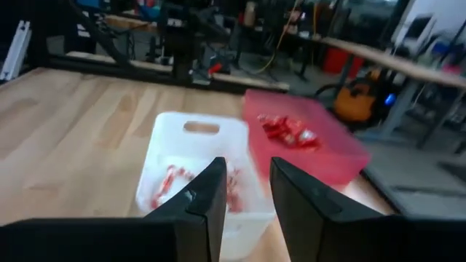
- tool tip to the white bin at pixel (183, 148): 292 mm
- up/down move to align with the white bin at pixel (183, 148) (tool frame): 110 mm down
